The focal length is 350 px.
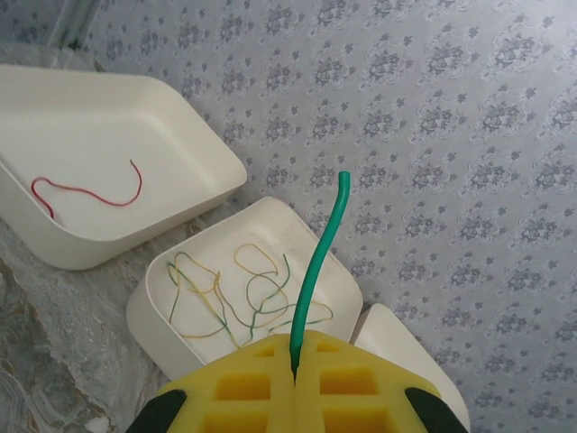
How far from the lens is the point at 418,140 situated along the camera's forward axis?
55.4cm

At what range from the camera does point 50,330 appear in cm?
33.8

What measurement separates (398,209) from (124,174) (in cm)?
44.4

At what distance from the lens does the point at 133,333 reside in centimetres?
37.6

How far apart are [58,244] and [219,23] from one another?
1.486 ft

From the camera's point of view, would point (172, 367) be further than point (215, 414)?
Yes

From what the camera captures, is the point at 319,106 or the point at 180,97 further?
the point at 180,97

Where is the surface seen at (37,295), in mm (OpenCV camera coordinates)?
(-254, 79, 350)

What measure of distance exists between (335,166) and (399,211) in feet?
0.44

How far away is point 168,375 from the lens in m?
0.37

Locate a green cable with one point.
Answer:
(315, 271)

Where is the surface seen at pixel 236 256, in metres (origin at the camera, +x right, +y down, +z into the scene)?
(-0.088, 0.066, 0.585)

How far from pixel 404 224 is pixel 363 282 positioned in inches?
5.54

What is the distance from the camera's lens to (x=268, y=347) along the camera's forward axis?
8.2cm

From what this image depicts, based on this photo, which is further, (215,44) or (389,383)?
(215,44)

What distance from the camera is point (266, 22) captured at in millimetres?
573

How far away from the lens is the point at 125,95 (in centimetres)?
59.3

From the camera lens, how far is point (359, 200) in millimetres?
618
